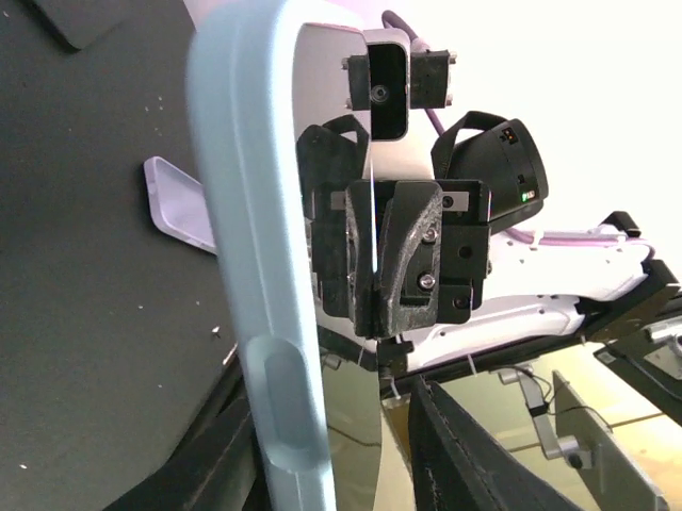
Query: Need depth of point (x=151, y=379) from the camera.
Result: 30.2cm
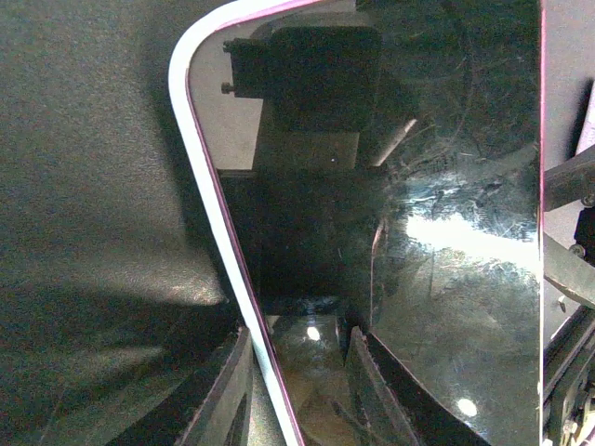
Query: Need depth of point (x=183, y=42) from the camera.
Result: 7.9cm
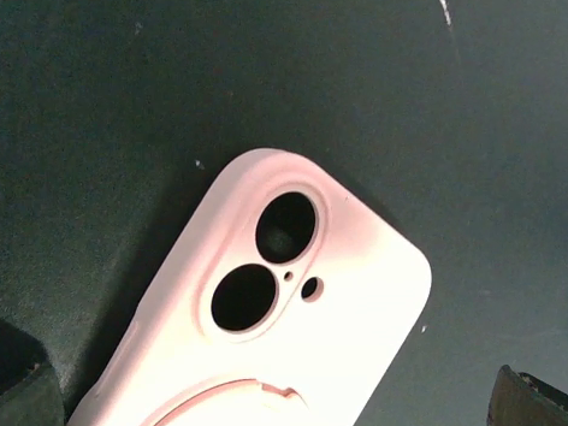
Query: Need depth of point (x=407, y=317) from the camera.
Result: 14.1cm
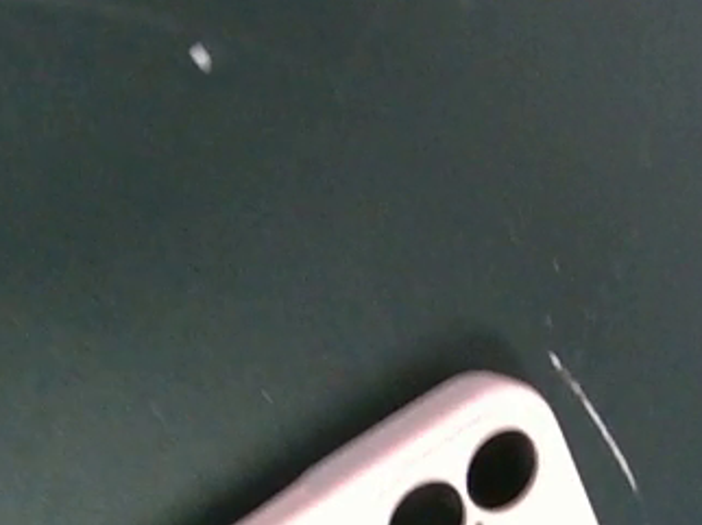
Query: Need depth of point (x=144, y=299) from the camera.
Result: 14.0cm
